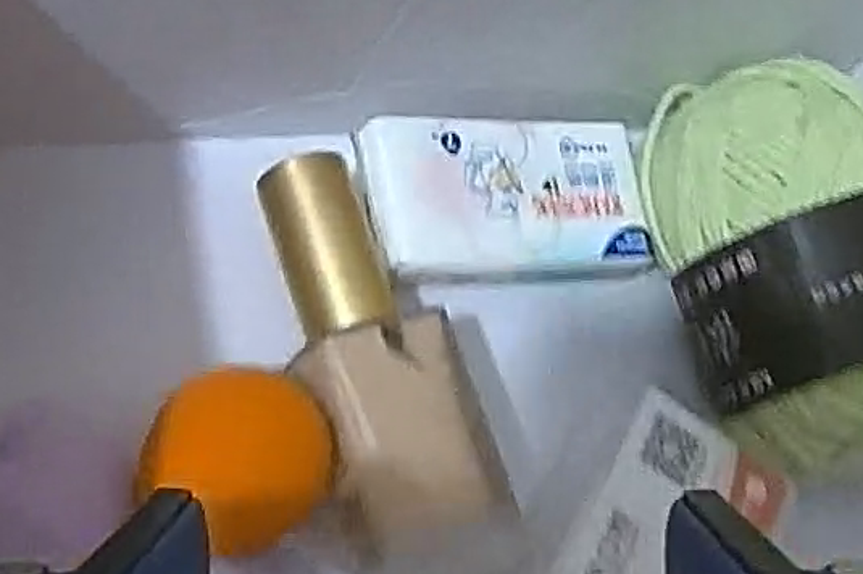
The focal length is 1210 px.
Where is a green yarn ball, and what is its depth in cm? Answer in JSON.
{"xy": [818, 289], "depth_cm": 29.1}
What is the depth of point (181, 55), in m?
0.273
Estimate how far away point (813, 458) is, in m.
0.301
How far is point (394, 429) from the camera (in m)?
0.267
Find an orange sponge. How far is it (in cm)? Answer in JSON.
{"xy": [237, 458], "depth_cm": 24.4}
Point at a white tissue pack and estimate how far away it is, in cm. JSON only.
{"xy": [508, 197], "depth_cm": 31.6}
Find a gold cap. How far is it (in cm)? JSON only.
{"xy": [328, 245], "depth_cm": 28.5}
